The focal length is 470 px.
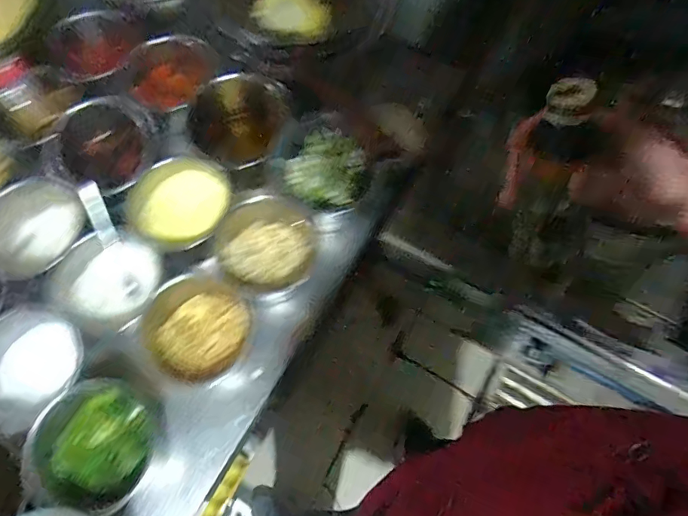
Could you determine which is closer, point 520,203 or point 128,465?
point 128,465

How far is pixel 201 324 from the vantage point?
68.2cm

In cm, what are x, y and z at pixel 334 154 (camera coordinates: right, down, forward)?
(-1.7, -16.6, 74.4)

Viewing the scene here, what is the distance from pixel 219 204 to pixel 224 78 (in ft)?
0.695

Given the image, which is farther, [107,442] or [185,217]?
[185,217]

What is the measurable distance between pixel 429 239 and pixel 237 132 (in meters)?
0.376

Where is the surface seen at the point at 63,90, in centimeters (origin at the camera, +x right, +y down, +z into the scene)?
(-49.8, -29.8, 78.3)

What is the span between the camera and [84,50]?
787 millimetres

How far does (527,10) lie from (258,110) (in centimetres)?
42.4

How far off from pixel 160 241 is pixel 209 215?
87 millimetres

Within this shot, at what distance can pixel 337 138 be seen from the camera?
0.729 meters

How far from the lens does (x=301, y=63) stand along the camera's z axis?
701 mm

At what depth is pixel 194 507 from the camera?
792mm

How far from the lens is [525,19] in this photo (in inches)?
20.56

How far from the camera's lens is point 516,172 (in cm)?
67.5

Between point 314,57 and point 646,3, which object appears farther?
point 314,57

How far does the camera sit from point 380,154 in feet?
2.378

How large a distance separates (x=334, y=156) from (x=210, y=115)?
0.783ft

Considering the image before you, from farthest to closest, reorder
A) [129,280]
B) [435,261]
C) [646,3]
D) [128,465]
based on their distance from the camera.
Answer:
[435,261]
[129,280]
[128,465]
[646,3]

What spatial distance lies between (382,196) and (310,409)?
70.7cm

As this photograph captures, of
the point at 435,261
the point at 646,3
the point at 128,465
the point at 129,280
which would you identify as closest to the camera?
the point at 646,3

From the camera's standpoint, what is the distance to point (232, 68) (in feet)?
2.410

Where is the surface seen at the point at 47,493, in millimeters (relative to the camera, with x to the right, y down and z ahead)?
(-362, 286, 541)
